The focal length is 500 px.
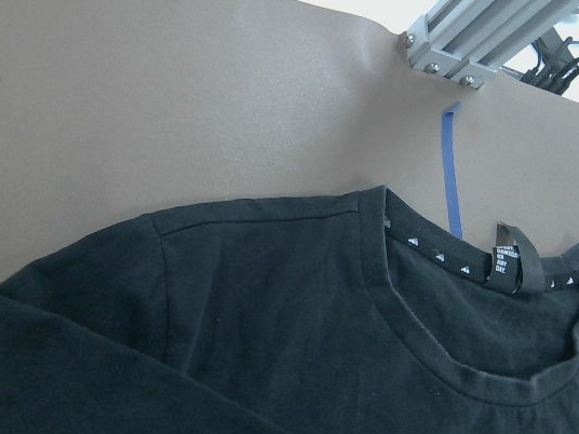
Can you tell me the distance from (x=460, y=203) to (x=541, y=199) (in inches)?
3.21

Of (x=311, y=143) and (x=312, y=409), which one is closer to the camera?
(x=312, y=409)

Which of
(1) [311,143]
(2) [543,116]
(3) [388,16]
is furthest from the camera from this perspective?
(3) [388,16]

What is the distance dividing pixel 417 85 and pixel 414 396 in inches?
8.42

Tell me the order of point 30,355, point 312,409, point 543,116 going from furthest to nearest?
1. point 543,116
2. point 312,409
3. point 30,355

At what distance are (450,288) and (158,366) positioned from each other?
0.182 meters

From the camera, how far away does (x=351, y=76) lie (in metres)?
0.342

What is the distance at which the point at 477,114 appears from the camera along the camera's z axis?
1.253ft

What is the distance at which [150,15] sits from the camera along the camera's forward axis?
0.292 metres

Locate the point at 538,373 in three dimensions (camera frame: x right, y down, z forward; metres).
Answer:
(0.156, 0.098, 0.317)

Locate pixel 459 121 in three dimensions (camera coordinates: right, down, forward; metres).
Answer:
(0.124, -0.070, 0.371)

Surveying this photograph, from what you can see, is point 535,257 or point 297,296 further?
point 535,257

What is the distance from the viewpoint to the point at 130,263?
233 mm

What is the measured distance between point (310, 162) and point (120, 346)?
5.95 inches

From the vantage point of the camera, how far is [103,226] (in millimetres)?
242

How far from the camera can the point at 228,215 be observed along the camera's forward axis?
0.859ft

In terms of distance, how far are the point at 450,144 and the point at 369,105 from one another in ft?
0.222

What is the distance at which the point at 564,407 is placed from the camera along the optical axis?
1.035 feet

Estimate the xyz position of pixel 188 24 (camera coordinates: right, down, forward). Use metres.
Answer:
(-0.061, -0.116, 0.301)

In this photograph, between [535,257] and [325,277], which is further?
[535,257]

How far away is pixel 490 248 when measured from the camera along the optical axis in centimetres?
34.2

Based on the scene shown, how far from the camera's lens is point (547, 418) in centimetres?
30.7

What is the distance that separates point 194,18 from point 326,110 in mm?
98
